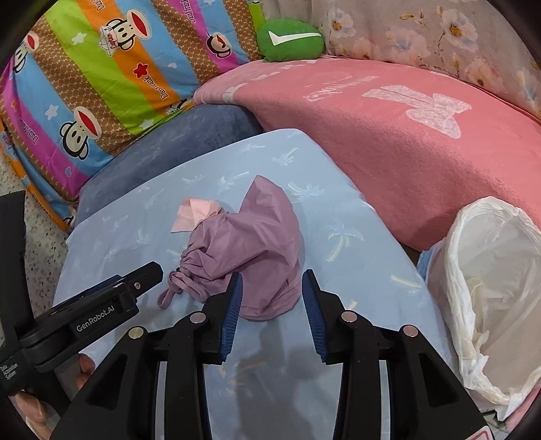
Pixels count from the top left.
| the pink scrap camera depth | 26.7 cm |
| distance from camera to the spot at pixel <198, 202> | 27.3 cm |
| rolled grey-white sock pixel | not in this picture |
